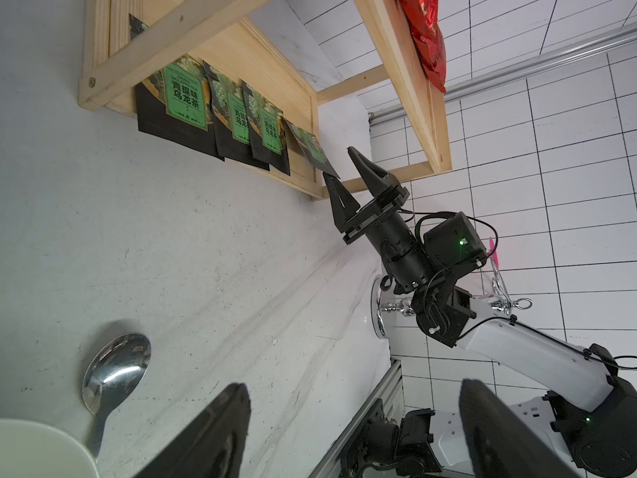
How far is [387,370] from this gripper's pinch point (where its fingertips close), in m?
0.714

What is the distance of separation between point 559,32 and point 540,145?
232mm

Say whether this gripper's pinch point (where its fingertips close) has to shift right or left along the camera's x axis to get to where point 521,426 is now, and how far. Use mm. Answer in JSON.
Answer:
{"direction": "right", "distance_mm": 43}

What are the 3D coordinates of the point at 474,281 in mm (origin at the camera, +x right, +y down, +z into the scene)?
(423, 107, 683)

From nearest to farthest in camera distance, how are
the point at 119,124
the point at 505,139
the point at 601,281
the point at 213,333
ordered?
the point at 119,124 < the point at 213,333 < the point at 601,281 < the point at 505,139

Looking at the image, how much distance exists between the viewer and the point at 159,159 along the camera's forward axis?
25.7cm

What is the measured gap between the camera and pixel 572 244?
579mm

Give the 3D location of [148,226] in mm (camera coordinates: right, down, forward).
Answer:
(-141, -9, 243)

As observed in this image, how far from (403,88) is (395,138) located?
636 millimetres

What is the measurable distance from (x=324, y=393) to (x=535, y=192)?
66.9cm

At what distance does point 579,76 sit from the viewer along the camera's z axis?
1.950 ft

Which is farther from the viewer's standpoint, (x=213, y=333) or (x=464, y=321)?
(x=464, y=321)

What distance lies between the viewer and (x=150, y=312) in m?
0.237

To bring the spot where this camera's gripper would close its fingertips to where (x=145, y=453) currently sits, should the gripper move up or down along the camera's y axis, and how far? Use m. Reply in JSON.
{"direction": "down", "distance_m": 0.103}

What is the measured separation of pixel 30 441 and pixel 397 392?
2.517 ft

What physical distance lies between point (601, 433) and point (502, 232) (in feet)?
1.543

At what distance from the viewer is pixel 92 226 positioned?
0.693 ft

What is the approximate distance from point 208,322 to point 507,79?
2.859ft

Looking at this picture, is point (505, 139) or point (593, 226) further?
point (505, 139)

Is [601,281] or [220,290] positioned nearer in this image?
[220,290]

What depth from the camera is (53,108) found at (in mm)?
202

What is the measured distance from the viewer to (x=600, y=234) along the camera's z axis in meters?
0.552

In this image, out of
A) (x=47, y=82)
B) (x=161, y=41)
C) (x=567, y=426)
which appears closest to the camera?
(x=161, y=41)

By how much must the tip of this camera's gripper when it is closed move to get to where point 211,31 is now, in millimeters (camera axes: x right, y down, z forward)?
(-73, -165, 71)

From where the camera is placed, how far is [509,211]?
25.80 inches

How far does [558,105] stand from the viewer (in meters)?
0.614

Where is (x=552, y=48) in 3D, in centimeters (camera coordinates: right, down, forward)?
(57.8, -44.2, 60.3)
